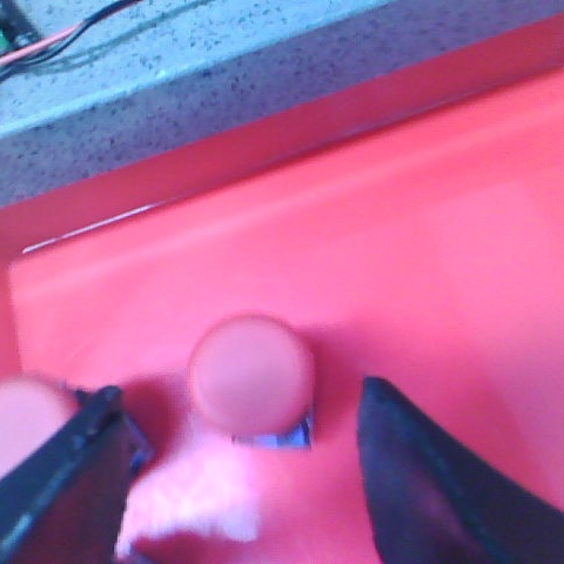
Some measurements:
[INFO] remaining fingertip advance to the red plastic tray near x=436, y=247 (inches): 5.6
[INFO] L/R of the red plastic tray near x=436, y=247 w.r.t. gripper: right
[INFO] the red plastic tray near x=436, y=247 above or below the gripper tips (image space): above
